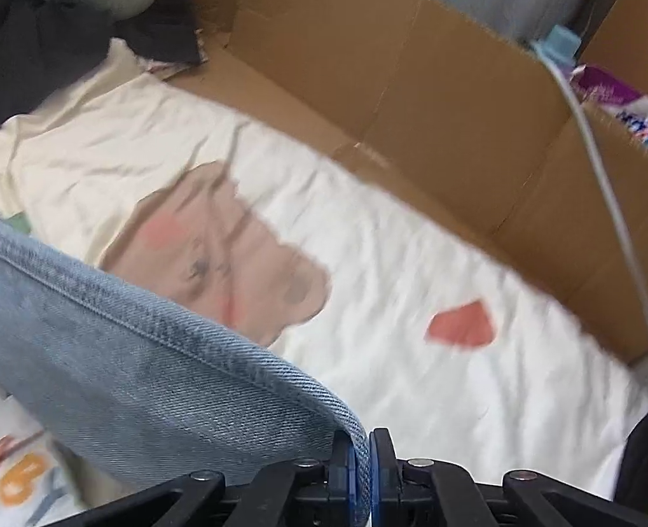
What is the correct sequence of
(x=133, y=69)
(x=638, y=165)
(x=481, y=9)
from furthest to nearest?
(x=133, y=69) → (x=481, y=9) → (x=638, y=165)

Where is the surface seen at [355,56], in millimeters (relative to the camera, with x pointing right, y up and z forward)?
(34, 265, 564)

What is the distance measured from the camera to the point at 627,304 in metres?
0.42

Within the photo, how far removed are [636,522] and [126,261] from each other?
403mm

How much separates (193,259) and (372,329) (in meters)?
0.17

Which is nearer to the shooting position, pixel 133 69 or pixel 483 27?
pixel 483 27

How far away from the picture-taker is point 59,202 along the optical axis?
422mm

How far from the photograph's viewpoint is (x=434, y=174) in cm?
54.7

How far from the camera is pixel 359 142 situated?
59.9 cm

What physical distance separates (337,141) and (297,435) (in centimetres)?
50.9

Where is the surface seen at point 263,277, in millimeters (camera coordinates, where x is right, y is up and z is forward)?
(-53, -11, 413)

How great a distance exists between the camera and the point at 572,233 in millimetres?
441

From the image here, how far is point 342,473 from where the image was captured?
0.09 m

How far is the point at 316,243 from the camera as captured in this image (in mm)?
452

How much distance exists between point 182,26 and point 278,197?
14.89 inches

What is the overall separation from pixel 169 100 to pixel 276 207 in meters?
0.22

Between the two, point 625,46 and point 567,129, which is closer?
point 567,129

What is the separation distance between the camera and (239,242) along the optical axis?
1.405 feet

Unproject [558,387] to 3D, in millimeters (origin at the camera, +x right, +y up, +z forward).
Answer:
(225, -115, 405)

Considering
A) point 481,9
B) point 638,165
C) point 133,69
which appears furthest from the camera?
point 133,69

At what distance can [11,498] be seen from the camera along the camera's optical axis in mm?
247

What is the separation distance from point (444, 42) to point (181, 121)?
0.997 ft
